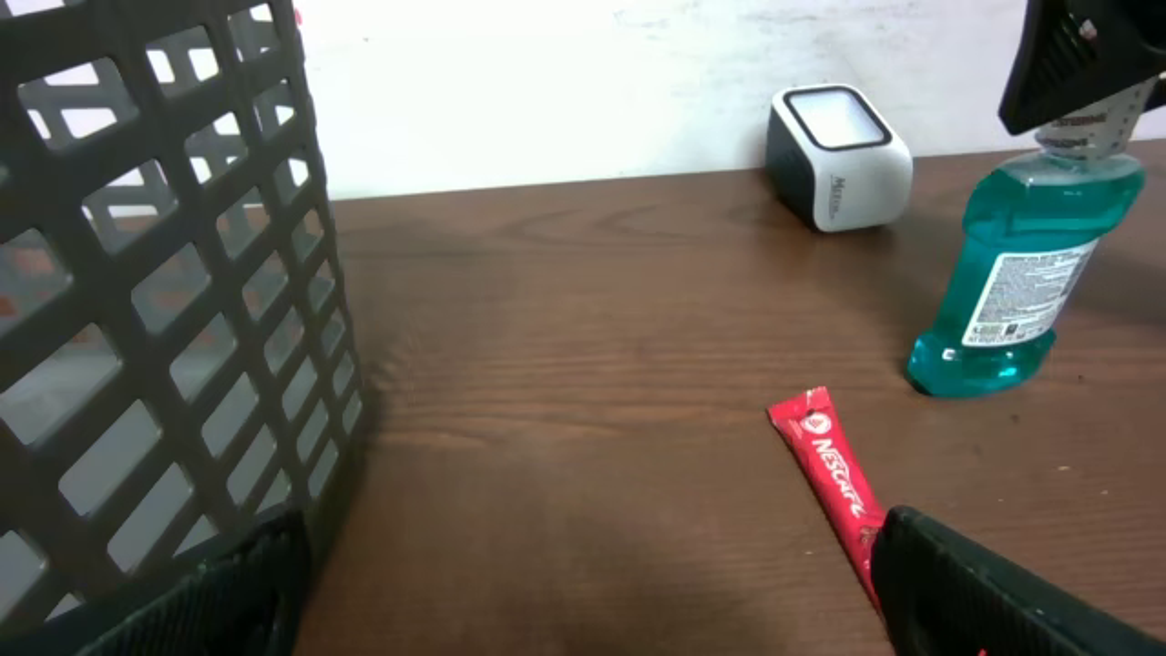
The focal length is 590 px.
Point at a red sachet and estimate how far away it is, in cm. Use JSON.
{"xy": [804, 418], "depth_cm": 31.3}
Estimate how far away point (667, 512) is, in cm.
28.5
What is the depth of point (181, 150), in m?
0.15
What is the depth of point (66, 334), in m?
0.12
